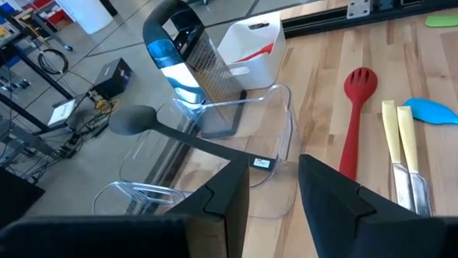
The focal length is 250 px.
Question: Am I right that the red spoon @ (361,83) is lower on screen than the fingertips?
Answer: no

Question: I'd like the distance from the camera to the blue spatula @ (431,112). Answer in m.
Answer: 0.356

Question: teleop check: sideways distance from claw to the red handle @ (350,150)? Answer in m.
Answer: 0.133 to the right

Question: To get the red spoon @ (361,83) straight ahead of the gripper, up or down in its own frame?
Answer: down

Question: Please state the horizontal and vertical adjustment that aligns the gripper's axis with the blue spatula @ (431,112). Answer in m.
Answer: 0.246 to the right, 0.056 down

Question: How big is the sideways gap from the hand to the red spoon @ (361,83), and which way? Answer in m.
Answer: 0.181 to the right

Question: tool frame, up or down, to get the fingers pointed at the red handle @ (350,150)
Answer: down

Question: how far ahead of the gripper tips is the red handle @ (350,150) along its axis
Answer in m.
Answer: 0.233

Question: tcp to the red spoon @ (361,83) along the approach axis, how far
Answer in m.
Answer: 0.342

